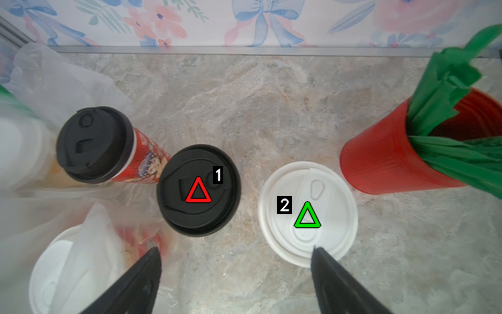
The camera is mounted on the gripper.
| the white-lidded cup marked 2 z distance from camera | 158 millimeters |
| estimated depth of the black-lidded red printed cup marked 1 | 176 millimeters |
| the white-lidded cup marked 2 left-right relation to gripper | right |
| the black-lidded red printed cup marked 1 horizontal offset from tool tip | left 43 millimeters |
